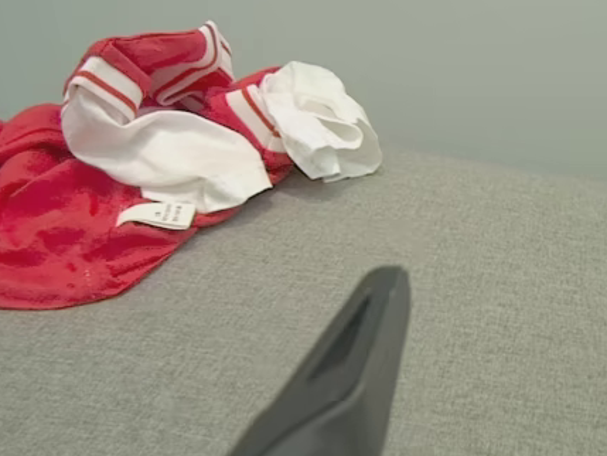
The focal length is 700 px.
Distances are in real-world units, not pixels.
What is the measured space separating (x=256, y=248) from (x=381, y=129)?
459 mm

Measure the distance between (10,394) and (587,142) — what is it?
606 millimetres

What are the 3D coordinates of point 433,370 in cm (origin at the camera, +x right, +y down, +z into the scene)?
(5.0, 5.6, 27.1)

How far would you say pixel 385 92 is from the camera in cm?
77.1

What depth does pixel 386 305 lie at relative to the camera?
9.6 cm

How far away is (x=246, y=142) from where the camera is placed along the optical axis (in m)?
0.41

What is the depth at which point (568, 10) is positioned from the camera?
2.161 ft

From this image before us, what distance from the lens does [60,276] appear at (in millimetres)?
345

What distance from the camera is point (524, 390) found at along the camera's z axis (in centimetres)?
25.7

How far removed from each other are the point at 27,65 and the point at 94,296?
0.66 m

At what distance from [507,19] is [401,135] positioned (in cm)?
17.7

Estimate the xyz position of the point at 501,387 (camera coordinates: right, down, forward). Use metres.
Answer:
(0.074, 0.062, 0.259)

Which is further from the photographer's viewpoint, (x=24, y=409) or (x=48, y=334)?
(x=48, y=334)

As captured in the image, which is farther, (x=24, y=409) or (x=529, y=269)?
(x=529, y=269)

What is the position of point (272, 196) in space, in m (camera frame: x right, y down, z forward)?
(-0.015, -0.018, 0.409)

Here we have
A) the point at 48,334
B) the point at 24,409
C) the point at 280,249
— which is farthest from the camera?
the point at 280,249

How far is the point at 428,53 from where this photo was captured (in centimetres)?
73.4

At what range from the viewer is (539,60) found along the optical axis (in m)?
0.69

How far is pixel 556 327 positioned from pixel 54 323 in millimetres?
208

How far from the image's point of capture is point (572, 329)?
28.5 cm

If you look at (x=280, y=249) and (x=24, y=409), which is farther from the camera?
(x=280, y=249)

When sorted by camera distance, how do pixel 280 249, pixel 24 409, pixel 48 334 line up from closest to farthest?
pixel 24 409 < pixel 48 334 < pixel 280 249

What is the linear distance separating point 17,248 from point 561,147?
21.82 inches
